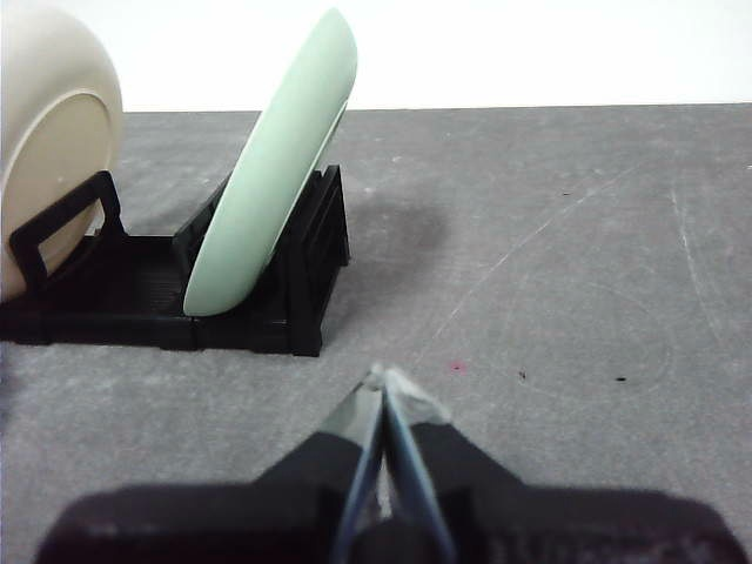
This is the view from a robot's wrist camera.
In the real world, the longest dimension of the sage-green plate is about 17 centimetres.
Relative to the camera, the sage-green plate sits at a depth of 24 centimetres.
